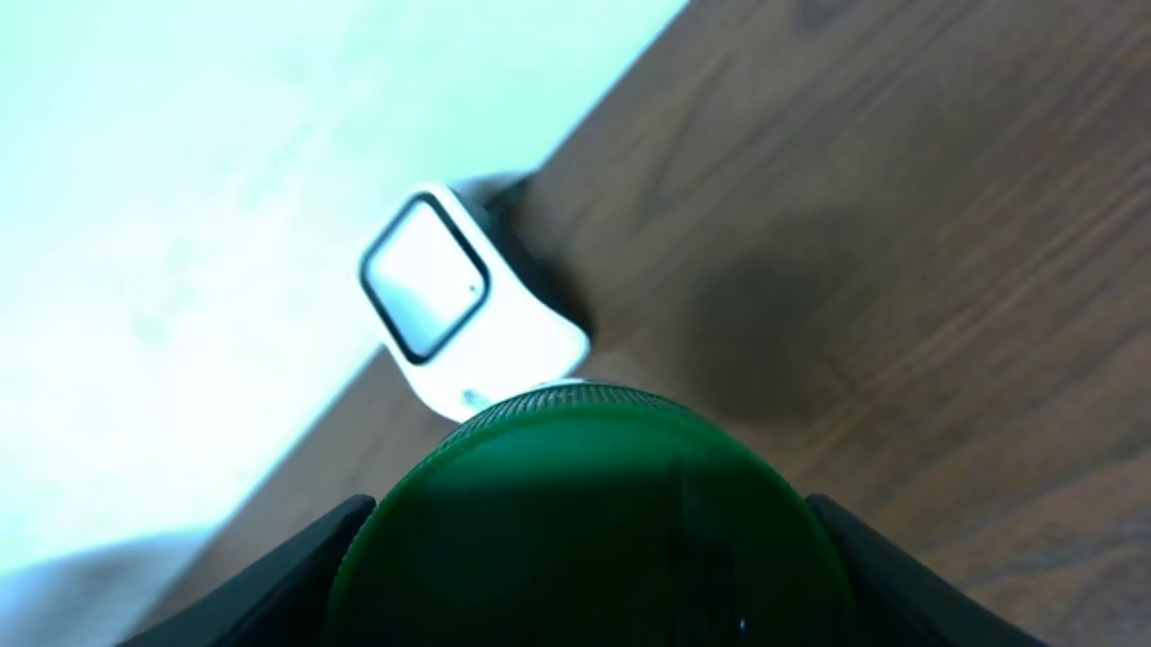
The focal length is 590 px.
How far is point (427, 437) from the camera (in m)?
0.402
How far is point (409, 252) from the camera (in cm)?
33.0
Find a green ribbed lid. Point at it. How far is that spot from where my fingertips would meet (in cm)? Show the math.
Where the fingertips would meet: at (573, 530), depth ~ 9.5 cm
Green ribbed lid: at (588, 527), depth ~ 7.9 cm
Forward = object depth - fingertip depth = 7.9 - 9.5 = -1.6 cm
Right of the fingertips ~ 0.2 cm
Down from the fingertips ~ -0.6 cm
Distance = sqrt(forward**2 + right**2 + down**2) = sqrt((-1.6)**2 + 0.2**2 + (-0.6)**2) = 1.7 cm
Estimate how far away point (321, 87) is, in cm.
32.5
